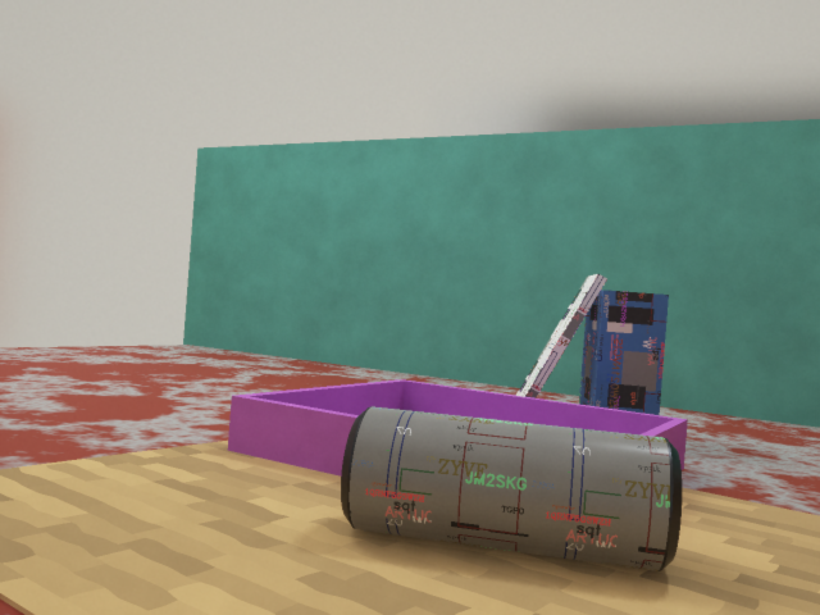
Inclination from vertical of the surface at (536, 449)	48 deg
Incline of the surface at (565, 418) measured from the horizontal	90 deg
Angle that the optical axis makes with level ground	0 deg
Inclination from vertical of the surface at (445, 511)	18 deg
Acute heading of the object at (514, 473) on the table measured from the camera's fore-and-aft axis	79 deg
